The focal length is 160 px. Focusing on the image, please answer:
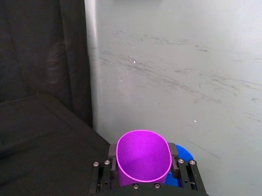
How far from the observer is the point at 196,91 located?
52.3 cm

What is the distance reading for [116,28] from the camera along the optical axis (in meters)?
0.735

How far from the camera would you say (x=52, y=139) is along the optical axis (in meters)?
0.493

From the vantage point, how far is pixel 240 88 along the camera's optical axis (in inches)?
16.82

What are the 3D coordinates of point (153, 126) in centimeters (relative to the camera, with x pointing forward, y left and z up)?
(71.7, -10.4, -12.7)

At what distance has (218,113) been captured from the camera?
0.488 metres

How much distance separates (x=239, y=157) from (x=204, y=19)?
41.9 centimetres

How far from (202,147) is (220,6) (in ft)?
1.426

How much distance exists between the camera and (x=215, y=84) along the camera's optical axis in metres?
0.474

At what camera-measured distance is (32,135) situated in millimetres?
502

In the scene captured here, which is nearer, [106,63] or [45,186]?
[45,186]

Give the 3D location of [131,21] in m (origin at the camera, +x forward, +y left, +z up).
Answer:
(0.658, -0.002, 0.314)

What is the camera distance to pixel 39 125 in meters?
0.552

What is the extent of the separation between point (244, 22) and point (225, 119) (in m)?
0.264

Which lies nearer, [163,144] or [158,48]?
[163,144]

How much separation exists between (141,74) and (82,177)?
45.7 cm

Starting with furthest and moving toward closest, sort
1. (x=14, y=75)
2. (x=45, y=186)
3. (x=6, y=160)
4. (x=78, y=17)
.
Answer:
(x=78, y=17), (x=14, y=75), (x=6, y=160), (x=45, y=186)

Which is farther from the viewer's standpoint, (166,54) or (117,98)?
(117,98)

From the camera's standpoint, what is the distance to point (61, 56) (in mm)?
757

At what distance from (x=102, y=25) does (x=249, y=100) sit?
707mm

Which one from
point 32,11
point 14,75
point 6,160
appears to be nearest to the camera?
point 6,160

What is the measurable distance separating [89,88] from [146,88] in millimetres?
389

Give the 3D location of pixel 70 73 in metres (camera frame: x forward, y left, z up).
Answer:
(0.811, 0.301, 0.124)
